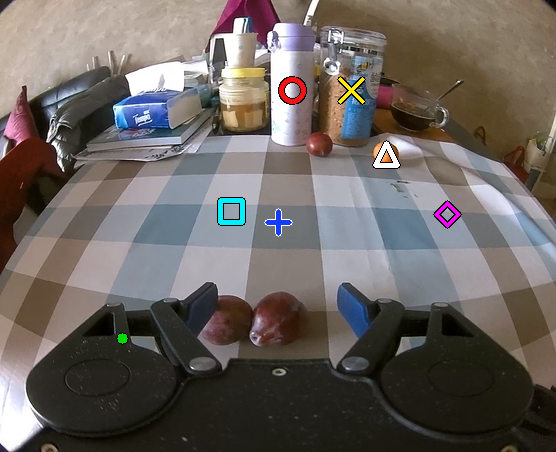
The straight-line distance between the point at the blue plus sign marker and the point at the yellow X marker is 8.9 in.
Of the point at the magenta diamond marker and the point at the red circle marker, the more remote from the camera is the point at the red circle marker.
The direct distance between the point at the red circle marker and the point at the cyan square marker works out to 7.8 in.
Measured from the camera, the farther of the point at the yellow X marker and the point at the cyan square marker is the point at the yellow X marker.
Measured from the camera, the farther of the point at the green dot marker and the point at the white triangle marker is the point at the white triangle marker.
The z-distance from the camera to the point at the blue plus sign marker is 10.4 in.
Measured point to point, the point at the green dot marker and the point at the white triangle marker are 14.5 in apart.
